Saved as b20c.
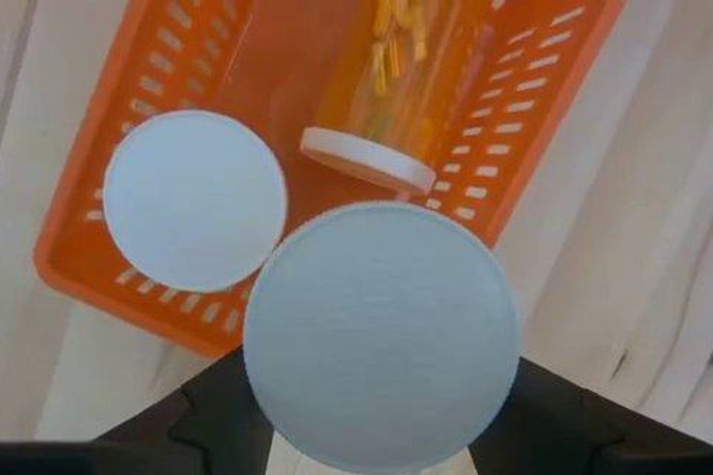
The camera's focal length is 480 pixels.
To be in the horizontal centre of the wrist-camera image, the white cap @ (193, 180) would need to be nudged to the right.
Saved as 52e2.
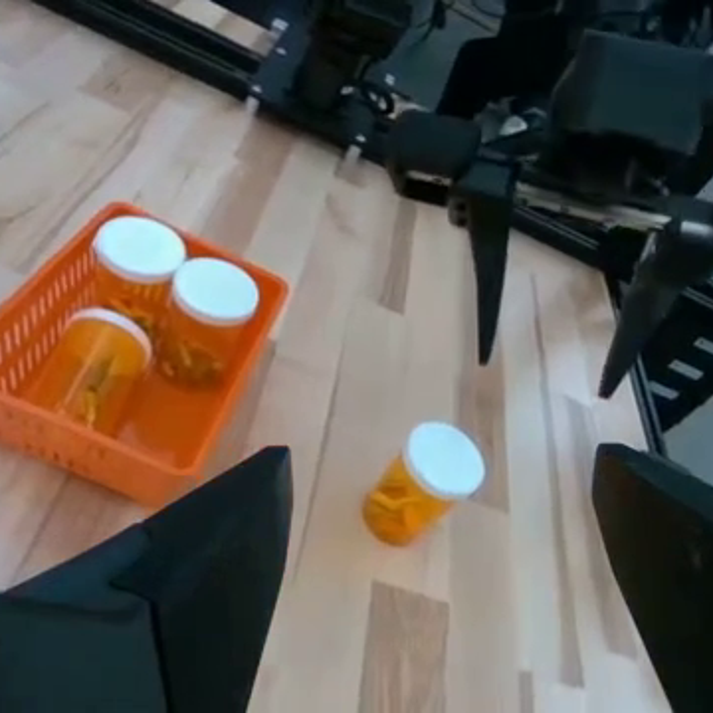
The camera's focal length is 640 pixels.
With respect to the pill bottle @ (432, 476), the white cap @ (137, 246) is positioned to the left in the frame.
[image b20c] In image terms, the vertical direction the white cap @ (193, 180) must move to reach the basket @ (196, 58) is up.
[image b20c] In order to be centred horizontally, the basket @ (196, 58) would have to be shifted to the right.
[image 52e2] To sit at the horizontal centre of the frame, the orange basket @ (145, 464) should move right.
